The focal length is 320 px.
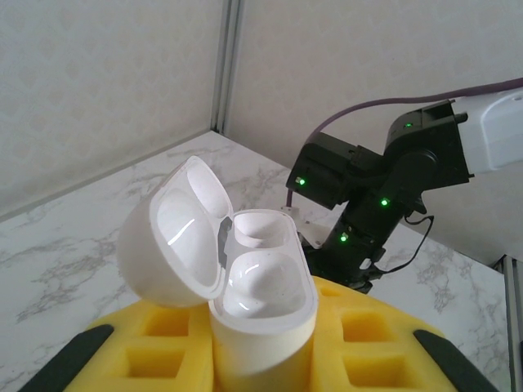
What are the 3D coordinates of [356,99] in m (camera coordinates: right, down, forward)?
(0.206, -0.202, 0.675)

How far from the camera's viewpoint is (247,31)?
2.410 feet

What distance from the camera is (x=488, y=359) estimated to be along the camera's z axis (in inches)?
17.45

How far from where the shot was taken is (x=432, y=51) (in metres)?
0.569

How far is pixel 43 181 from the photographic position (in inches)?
21.17

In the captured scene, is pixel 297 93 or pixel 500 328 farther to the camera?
pixel 297 93

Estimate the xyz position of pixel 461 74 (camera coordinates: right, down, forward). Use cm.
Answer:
(35.8, -21.5, 55.9)

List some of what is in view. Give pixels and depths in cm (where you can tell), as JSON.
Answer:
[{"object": "lid", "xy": [176, 233], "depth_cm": 6.7}, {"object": "white charging case", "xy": [261, 286]}]

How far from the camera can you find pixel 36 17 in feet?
1.350

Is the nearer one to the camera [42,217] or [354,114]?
[42,217]

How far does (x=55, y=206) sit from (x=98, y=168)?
0.422 feet

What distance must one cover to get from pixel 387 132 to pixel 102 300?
60.0 cm

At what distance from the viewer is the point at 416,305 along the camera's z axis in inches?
19.45

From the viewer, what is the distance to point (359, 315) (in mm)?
71

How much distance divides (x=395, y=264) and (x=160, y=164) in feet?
1.622

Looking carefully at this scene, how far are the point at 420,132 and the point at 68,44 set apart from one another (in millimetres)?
486

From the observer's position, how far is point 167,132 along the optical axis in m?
0.746

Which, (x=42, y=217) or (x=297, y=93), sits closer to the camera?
(x=42, y=217)
